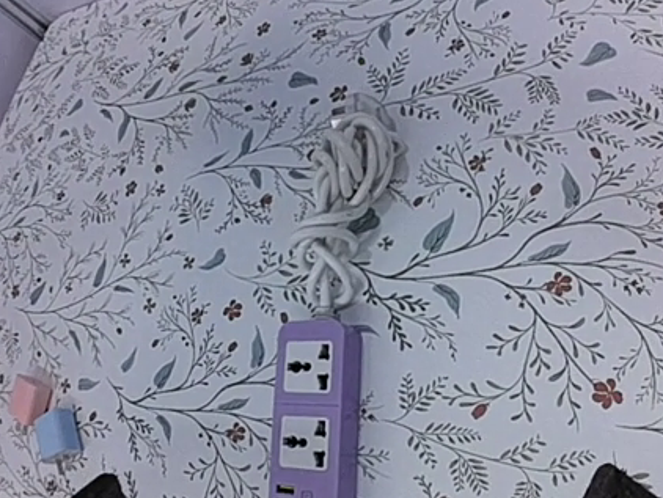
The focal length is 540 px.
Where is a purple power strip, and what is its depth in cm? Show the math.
Position in the image: (318, 385)
Opposite edges: (273, 438), (358, 442)
Size in the image = sqrt((358 - 273)^2 + (442 - 438)^2) = 85 px
Actual size ≈ 5.5 cm
Depth = focal length * actual size / size in the image = 540 * 5.5 / 85 = 34.9 cm
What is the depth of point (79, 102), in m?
0.628
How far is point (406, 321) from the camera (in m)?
0.355
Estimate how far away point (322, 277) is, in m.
0.368
